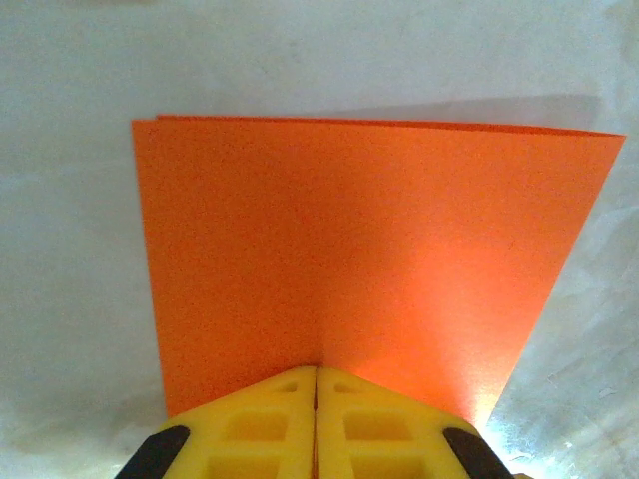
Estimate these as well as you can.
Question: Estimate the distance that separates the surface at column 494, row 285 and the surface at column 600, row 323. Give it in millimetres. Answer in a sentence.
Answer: They're about 74 mm apart.

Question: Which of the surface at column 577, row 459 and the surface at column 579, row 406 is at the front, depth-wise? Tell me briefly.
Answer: Closer: the surface at column 579, row 406

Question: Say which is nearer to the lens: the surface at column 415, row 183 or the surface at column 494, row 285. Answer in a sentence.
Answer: The nearer one is the surface at column 415, row 183.

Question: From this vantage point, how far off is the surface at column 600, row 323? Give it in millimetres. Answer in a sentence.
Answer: The surface at column 600, row 323 sits about 141 mm away.

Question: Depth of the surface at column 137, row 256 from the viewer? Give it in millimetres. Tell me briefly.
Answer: Roughly 64 mm from the viewpoint.

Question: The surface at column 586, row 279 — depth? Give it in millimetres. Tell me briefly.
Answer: Approximately 124 mm.

